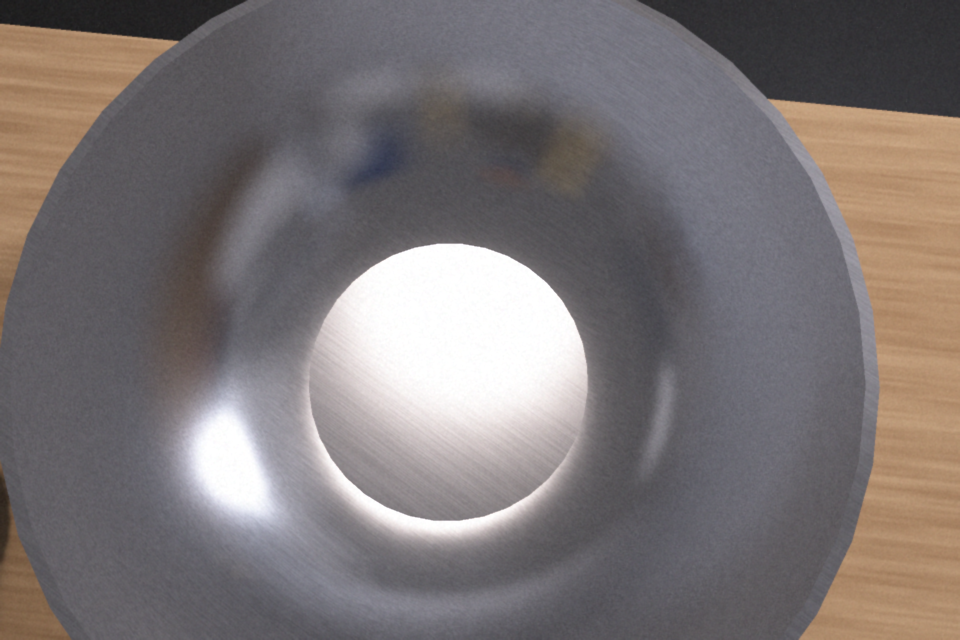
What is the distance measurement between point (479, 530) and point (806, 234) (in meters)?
0.113

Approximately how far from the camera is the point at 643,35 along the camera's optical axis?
193mm

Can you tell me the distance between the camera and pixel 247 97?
20.6 cm

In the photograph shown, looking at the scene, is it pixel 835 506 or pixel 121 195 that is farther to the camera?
pixel 121 195

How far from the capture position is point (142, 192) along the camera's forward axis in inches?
7.84

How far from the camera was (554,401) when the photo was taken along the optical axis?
0.228m

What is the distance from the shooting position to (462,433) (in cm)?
22.6

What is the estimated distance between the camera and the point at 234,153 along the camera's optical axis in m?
0.212

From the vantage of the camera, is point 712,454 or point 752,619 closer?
point 752,619

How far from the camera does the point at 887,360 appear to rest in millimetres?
234

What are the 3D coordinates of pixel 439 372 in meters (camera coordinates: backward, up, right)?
(-0.229, -0.015, -0.012)

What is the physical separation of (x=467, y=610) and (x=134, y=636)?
0.079 meters

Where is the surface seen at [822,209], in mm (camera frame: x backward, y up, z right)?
(-181, 25, 77)

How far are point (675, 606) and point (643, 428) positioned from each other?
4.9 cm

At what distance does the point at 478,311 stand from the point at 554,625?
0.087 m

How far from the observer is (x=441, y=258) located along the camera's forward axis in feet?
0.774

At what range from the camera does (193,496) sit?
0.204 metres

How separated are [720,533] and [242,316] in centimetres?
13.8

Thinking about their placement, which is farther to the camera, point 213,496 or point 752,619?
point 213,496

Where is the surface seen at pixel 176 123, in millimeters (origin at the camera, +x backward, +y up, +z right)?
(-198, 48, -75)

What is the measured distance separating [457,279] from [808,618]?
125mm
